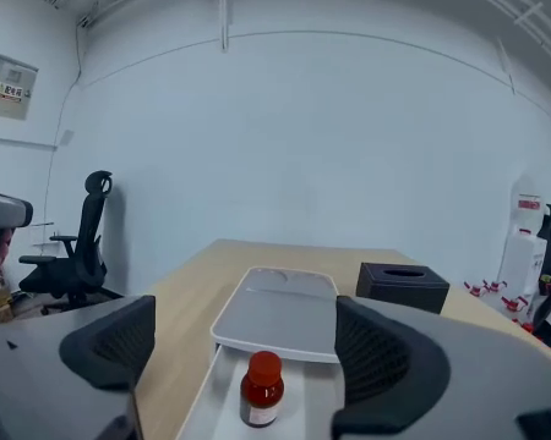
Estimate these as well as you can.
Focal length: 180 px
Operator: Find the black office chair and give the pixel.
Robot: column 82, row 252
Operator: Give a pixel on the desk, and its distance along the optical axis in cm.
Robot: column 175, row 314, 34.8 centimetres
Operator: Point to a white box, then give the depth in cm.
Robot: column 277, row 314, 28.1 centimetres
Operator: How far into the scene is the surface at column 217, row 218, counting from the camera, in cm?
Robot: 108.1
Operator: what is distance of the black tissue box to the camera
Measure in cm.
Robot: 37.8
